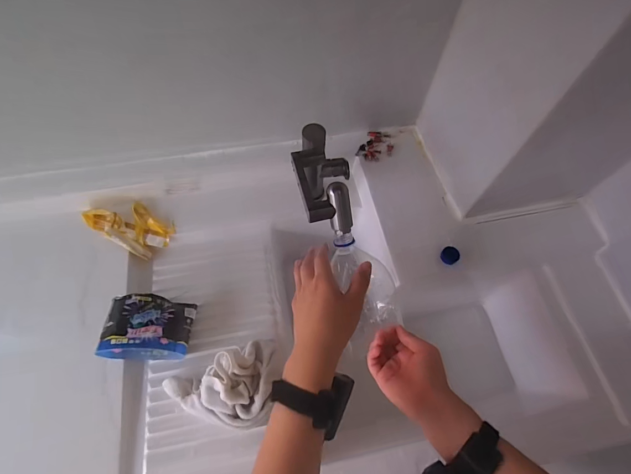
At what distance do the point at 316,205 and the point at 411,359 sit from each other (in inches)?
10.14

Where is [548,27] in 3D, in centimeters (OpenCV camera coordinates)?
(26.1, -23.5, 38.9)

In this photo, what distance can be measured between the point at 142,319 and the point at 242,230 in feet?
0.772

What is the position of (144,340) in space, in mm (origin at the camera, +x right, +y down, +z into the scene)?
(-255, 154, 517)

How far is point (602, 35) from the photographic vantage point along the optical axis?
0.329 metres

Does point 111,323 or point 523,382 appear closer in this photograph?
point 111,323

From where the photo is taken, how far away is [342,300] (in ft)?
1.347

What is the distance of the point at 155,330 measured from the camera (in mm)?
531

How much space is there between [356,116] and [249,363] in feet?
1.683

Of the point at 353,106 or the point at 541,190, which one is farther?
the point at 353,106

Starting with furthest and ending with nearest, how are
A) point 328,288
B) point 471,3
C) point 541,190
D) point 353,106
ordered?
point 353,106 → point 541,190 → point 471,3 → point 328,288

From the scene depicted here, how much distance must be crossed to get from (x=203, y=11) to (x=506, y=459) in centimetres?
75.6

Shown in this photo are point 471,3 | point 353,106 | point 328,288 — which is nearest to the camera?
point 328,288

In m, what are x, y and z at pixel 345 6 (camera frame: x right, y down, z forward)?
(0.051, -0.396, 0.598)

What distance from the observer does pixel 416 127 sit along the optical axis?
71.0 cm

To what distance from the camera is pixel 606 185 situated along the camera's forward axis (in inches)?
23.23

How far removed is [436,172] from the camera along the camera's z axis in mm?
668

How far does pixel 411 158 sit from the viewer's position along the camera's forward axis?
68.7cm

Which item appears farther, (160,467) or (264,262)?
(264,262)

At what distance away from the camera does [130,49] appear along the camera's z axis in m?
0.563

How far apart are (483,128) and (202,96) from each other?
0.485 metres

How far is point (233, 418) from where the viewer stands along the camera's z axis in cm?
49.1

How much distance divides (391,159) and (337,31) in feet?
0.819
